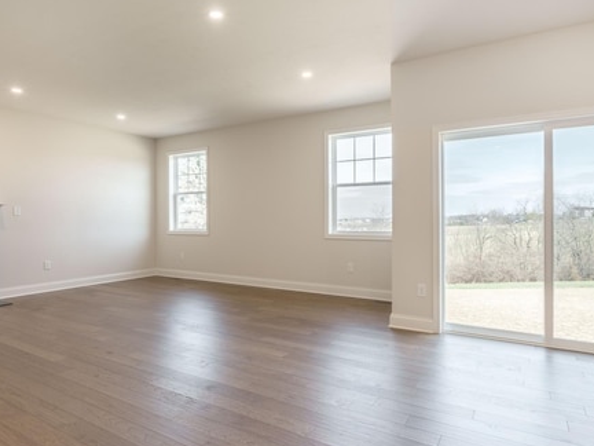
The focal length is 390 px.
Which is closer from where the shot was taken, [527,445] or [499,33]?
[527,445]

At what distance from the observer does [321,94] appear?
501 centimetres

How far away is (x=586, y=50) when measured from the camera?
11.1 feet

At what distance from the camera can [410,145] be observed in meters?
4.01

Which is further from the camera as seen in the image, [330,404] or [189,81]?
[189,81]

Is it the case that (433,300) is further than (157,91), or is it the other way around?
(157,91)

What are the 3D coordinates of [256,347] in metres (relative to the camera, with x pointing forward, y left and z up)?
(3.29, 0.36, -1.08)

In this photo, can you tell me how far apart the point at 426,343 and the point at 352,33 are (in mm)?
2793

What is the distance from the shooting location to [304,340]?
11.6 ft

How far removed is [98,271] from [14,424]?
4.92 meters

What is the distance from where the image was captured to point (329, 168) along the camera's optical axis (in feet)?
18.8

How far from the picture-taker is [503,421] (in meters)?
2.19

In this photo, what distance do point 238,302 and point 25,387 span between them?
2906 millimetres

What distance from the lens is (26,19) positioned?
2.92m

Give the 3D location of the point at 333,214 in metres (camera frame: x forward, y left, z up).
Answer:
(5.79, -0.51, 0.13)

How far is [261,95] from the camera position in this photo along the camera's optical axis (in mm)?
4996

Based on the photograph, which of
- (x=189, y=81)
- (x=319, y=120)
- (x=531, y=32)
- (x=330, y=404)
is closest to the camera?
(x=330, y=404)

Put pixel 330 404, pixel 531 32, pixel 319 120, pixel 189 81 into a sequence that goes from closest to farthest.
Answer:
pixel 330 404 < pixel 531 32 < pixel 189 81 < pixel 319 120

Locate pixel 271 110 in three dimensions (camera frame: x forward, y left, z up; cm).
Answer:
(573, 40, 166)

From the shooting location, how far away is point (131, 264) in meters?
7.03

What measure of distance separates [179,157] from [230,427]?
6205mm

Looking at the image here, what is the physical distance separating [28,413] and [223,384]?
1142 mm

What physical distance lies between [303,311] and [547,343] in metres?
2.37
